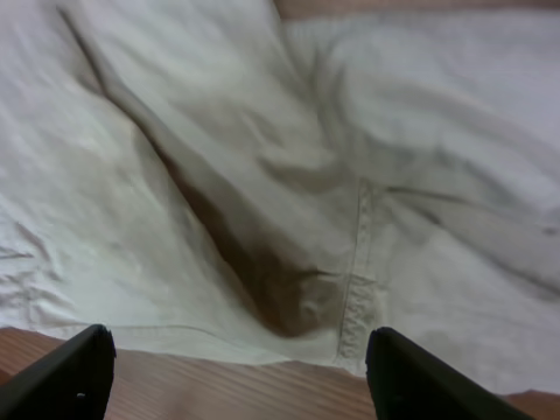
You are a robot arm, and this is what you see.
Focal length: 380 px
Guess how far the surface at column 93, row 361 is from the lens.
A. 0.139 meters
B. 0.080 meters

B

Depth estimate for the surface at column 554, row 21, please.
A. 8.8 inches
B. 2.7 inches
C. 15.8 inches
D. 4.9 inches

A

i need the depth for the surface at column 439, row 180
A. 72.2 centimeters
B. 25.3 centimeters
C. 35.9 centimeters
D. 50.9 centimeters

B

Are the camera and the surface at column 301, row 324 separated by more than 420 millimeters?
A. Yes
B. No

B

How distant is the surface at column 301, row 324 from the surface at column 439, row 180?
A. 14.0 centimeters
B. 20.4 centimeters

A

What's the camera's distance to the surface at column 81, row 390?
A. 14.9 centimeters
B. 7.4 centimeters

B

